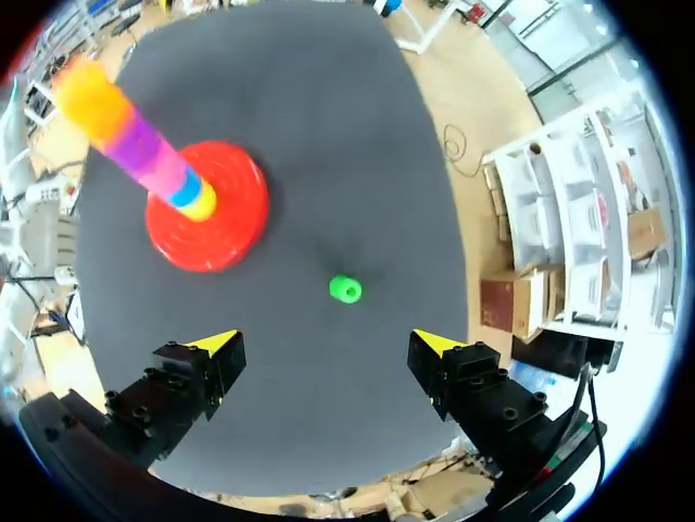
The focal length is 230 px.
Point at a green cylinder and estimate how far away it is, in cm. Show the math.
Pixel: (346, 288)
Edges: (341, 302), (350, 276)
Span in the image = √((350 - 341)² + (302 - 276)²) = 28 px
Physical span ≈ 2.9 cm
Distance = focal length × physical span / span in the image = 230 × 2.9 / 28 = 23.8 cm
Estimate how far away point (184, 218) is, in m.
0.233
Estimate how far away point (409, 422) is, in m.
0.302
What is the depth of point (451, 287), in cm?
32.1
